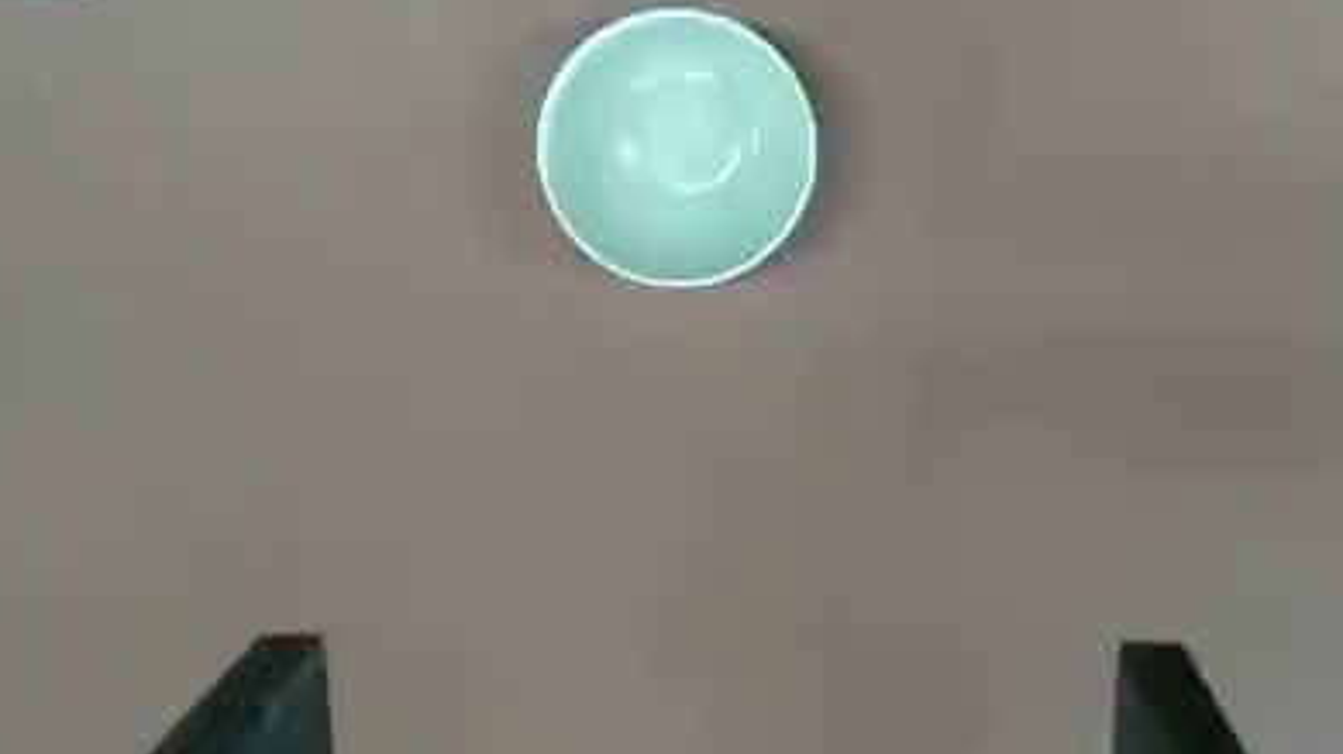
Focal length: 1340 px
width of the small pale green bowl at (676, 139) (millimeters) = 124
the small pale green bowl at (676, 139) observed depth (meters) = 0.621
